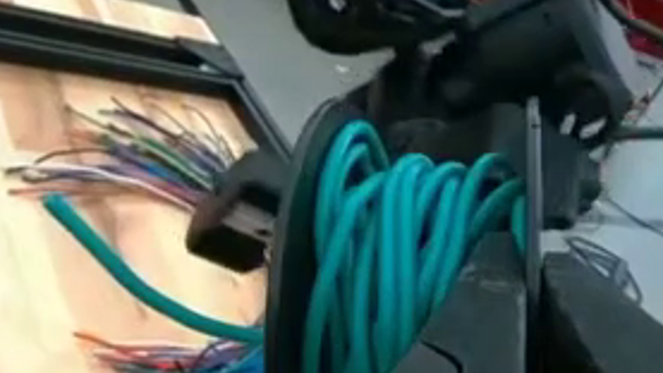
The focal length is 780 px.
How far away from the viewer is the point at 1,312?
0.496 m

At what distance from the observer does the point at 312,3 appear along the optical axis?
369 millimetres

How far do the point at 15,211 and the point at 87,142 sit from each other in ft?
0.376

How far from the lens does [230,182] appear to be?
291 millimetres

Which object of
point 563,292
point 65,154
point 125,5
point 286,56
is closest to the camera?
point 563,292

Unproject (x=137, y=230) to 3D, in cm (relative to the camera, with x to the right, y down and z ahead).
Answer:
(-13.9, 3.2, 60.5)

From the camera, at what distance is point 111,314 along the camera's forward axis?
1.735 feet

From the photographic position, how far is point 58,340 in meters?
0.495

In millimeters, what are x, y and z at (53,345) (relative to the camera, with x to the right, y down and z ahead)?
(-159, 92, 490)

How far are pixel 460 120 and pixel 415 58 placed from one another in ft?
0.143

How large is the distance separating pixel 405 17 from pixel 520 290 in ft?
0.915

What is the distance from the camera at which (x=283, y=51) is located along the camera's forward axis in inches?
118.98

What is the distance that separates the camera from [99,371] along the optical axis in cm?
48.8

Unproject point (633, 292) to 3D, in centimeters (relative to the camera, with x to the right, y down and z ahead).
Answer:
(109.3, 39.0, 270.2)

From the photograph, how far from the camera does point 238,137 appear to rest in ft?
2.556

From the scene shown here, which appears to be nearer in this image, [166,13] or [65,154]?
[65,154]

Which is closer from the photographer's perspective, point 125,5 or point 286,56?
point 125,5

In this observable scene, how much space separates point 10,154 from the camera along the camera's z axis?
2.011 feet

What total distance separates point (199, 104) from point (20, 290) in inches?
12.76

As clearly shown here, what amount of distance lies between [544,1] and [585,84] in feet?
0.141

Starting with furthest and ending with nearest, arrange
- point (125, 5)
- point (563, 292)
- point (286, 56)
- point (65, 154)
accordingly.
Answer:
point (286, 56)
point (125, 5)
point (65, 154)
point (563, 292)

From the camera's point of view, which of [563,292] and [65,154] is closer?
[563,292]

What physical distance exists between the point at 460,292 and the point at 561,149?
222mm
